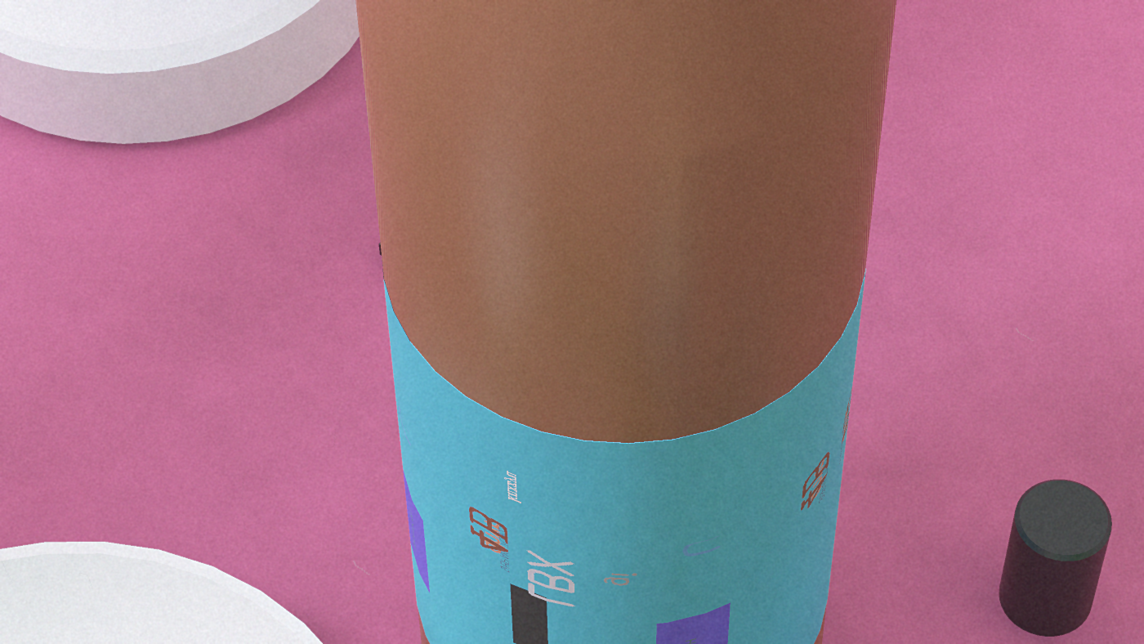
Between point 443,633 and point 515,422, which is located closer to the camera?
point 515,422

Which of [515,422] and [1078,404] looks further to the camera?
[1078,404]

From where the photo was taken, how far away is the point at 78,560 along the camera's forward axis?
64.5cm

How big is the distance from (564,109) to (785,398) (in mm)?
93

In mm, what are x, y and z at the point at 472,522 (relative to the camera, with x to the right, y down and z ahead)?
(-19, 37, 552)

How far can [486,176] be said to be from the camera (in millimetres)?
462

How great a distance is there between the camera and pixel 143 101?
28.99 inches

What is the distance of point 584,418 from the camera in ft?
1.665

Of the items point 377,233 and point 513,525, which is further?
point 377,233

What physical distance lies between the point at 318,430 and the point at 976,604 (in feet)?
0.523

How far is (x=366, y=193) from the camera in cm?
74.4

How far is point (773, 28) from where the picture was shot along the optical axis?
0.447 m

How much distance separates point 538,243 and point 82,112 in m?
0.297

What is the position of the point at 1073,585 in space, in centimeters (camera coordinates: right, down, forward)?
(11.0, 5.8, 64.8)

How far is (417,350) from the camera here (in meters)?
0.524

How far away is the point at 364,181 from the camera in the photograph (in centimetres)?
74.6

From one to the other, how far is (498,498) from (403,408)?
2.9cm
